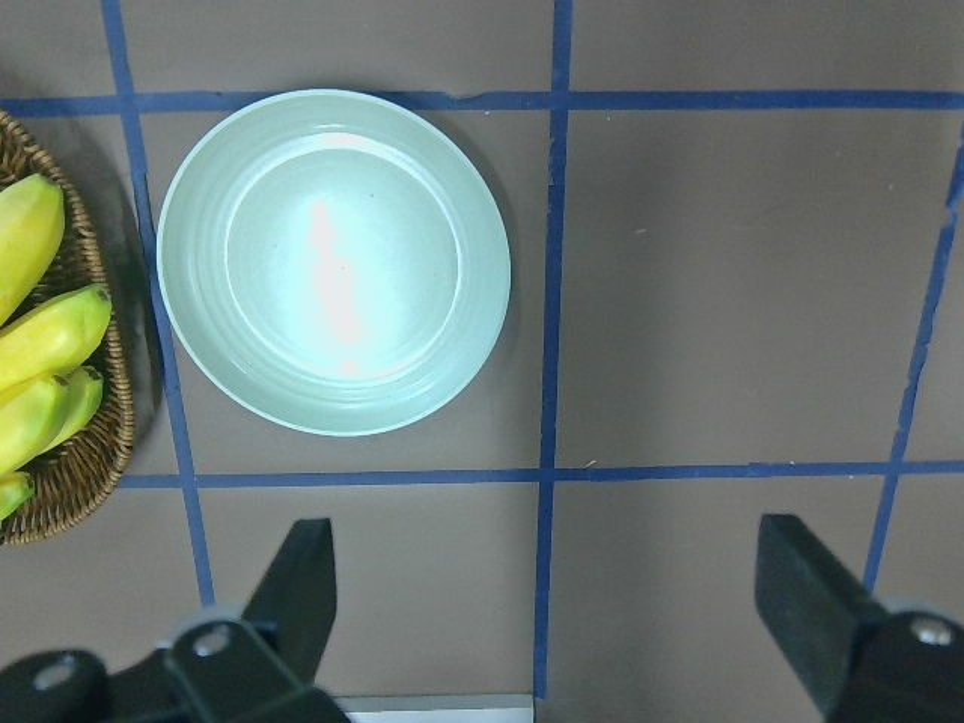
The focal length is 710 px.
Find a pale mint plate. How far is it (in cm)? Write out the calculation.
Position in the image: (333, 247)
Endpoints: (158, 262), (508, 262)
Span in the image = 508 - 158 = 350 px
Physical span ≈ 19.6 cm
Depth = focal length × physical span / span in the image = 710 × 19.6 / 350 = 39.8 cm
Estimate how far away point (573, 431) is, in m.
0.465
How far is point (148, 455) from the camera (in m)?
0.461
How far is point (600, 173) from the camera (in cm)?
40.8
